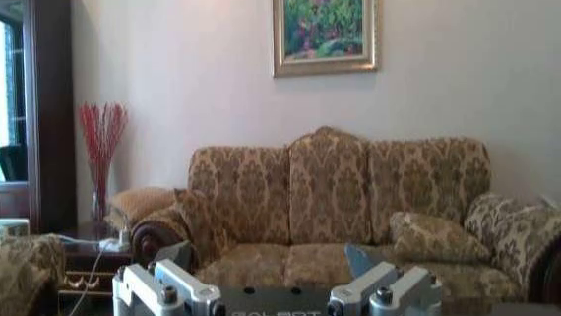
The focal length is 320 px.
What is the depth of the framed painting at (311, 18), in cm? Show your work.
Actual size ≈ 77.8 cm
Endpoints: (273, 21), (377, 13)
Apparent size = √((377 - 273)² + (21 - 13)²) = 104 px
Depth = focal length · actual size / apparent size = 320 · 77.8 / 104 = 239.4 cm
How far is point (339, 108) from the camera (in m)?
2.45
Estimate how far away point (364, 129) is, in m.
2.42
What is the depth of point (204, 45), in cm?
260.9
